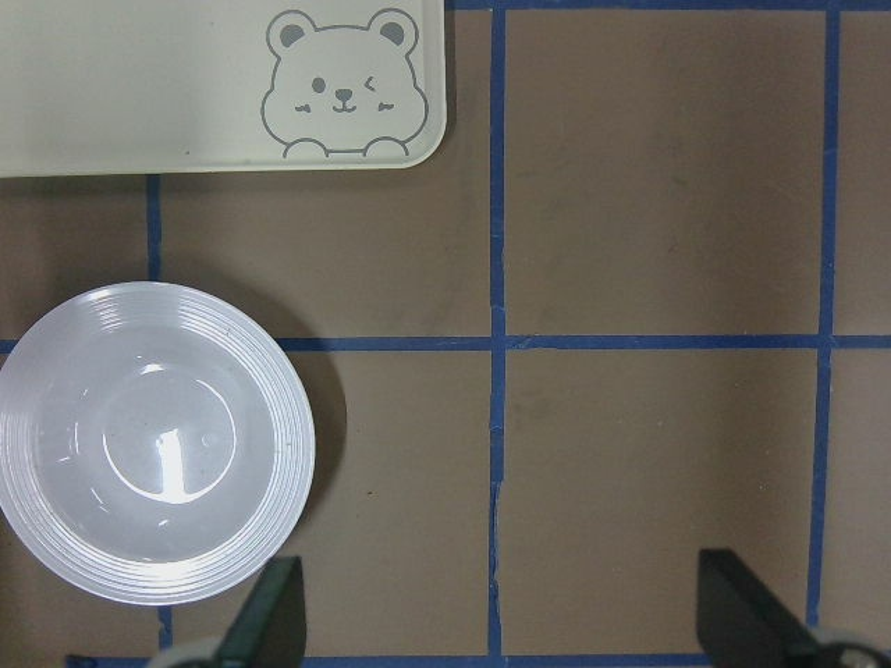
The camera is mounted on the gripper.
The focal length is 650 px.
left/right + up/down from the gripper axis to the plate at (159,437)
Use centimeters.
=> left by 22.3 / down by 5.2
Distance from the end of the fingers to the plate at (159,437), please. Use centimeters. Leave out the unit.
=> 38.1
